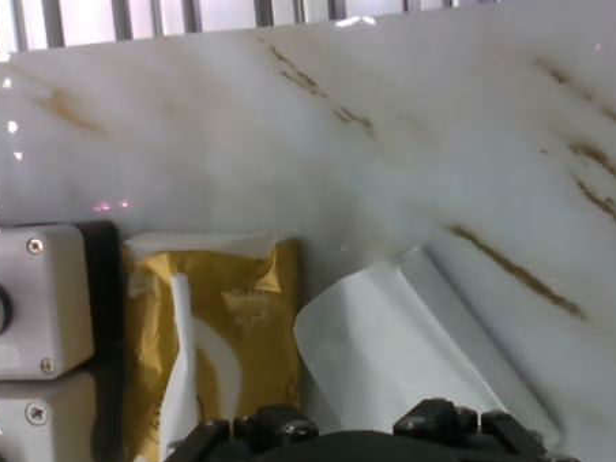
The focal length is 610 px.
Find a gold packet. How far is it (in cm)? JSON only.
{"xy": [243, 286], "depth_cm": 30.2}
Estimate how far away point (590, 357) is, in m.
0.34
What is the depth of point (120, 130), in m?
0.35
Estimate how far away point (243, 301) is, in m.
0.30
